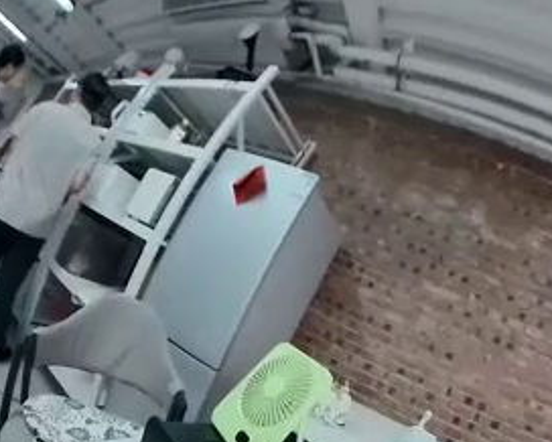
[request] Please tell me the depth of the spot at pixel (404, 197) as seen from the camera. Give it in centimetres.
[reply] 178 centimeters
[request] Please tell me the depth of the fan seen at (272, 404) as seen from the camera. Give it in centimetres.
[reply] 38 centimeters
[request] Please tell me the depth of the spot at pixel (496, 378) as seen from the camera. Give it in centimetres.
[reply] 109 centimeters
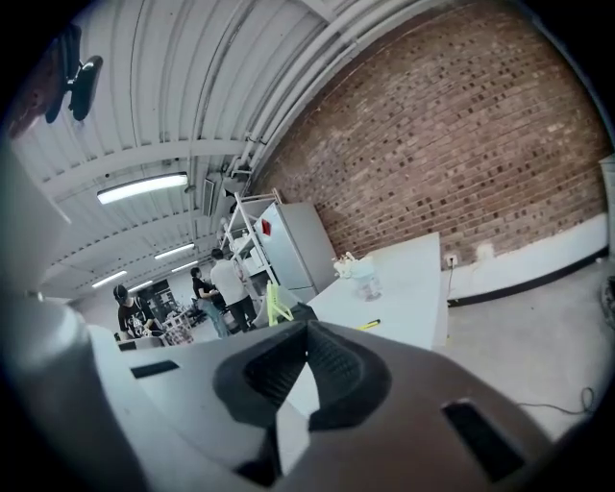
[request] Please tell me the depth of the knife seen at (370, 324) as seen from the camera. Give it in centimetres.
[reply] 38 centimeters
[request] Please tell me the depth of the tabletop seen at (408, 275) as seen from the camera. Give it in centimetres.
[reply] 55 centimeters
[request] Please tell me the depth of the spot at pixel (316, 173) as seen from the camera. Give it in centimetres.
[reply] 159 centimeters
